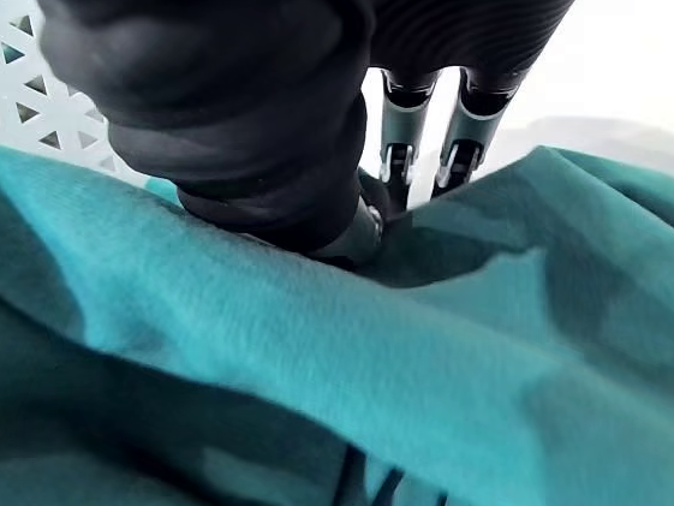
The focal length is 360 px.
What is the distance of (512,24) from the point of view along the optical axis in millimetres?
72

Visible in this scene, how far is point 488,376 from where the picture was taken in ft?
0.219

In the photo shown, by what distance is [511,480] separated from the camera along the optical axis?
6.3 cm

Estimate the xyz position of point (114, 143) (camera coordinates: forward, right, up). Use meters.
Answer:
(0.059, -0.036, 0.018)

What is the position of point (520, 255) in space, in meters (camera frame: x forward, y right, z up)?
(0.087, 0.045, 0.000)

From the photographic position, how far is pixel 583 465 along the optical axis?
6.1 centimetres

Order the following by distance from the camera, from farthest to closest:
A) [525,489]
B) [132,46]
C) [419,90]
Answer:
[419,90] → [525,489] → [132,46]

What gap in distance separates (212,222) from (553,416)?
72 mm

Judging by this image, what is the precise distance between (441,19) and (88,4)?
59mm

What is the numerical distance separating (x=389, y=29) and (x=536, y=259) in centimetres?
6.1

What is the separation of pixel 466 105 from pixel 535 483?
0.088m

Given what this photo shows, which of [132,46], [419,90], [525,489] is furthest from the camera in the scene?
[419,90]

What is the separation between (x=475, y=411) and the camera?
0.064 metres

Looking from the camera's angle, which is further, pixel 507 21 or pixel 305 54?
pixel 507 21

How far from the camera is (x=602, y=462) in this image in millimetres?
61

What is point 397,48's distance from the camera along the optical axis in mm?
76

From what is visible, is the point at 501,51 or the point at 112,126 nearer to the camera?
the point at 112,126

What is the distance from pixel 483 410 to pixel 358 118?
5.8cm

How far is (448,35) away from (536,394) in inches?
2.85

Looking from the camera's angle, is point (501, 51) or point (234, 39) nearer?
point (234, 39)

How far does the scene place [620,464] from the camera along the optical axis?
6.1 centimetres

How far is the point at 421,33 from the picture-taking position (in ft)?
0.236

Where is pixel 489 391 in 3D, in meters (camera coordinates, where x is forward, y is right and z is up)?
(0.065, 0.028, -0.025)
